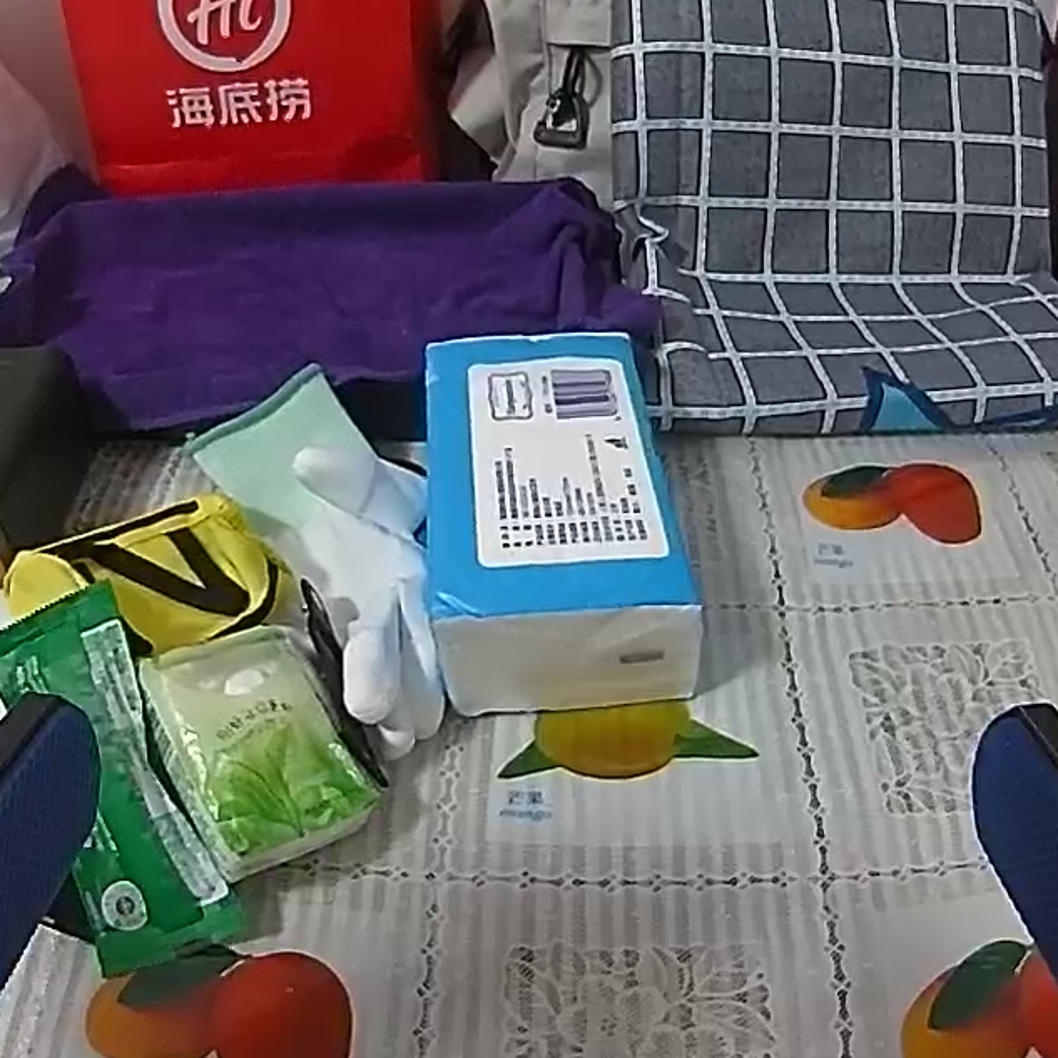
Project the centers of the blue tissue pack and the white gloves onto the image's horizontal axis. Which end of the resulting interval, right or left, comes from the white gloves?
Left

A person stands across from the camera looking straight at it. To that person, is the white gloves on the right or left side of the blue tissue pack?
Right

